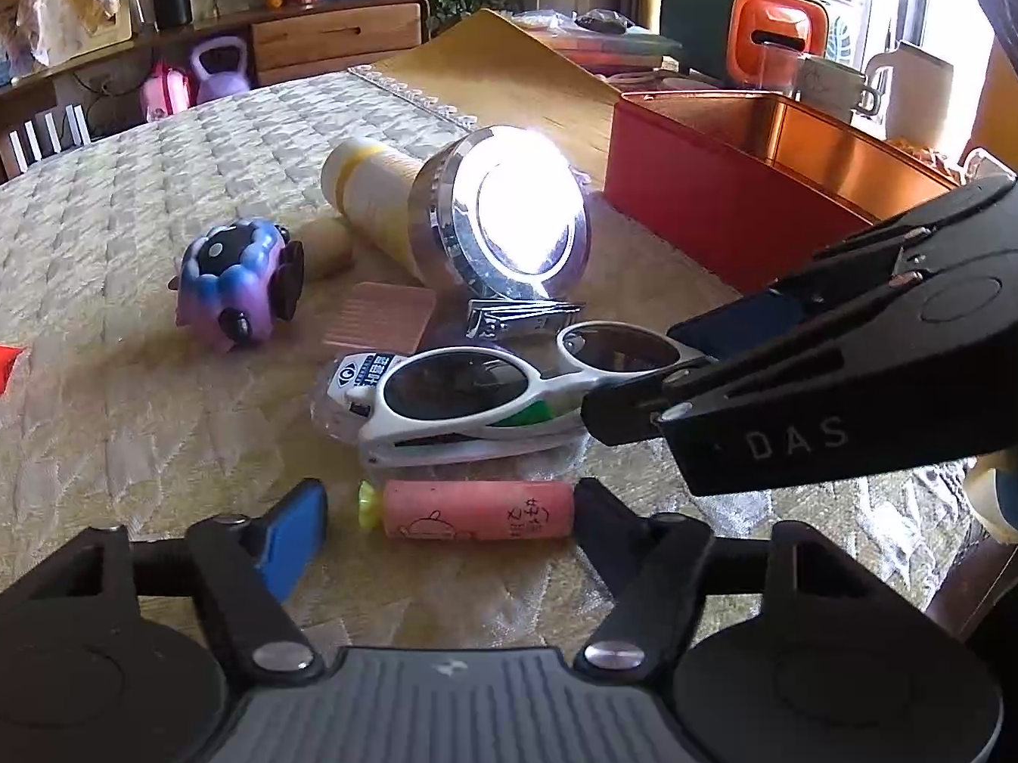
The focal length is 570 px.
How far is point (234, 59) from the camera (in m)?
1.419
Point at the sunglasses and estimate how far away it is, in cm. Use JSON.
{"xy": [494, 388], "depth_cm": 17.1}
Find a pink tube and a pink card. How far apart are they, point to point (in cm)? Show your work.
Pink tube: at (475, 510), depth: about 14.8 cm
Pink card: at (384, 320), depth: about 22.2 cm
Difference in the image plane: about 6.4 cm
Depth difference = 22.2 - 14.8 = 7.4 cm
Total distance = sqrt(difference in the image plane^2 + depth difference^2) = sqrt(6.4^2 + 7.4^2) = 9.8 cm
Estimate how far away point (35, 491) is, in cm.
16.5
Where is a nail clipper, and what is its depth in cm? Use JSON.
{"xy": [520, 316], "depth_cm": 20.9}
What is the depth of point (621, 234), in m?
0.289
